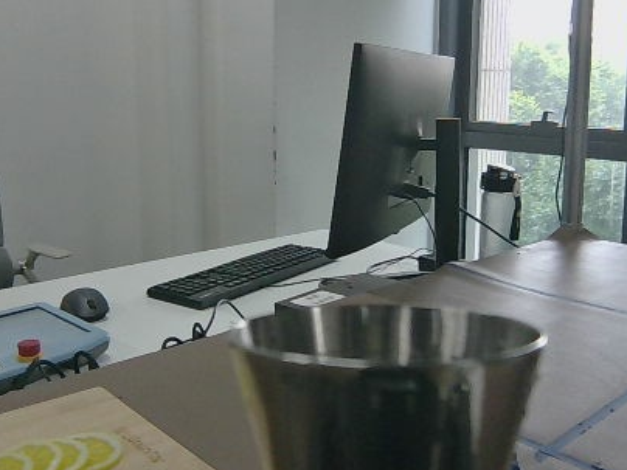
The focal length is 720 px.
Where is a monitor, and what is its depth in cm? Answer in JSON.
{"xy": [398, 89], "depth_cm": 115.5}
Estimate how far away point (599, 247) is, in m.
1.324
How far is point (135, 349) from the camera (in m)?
1.072
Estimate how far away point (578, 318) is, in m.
0.926
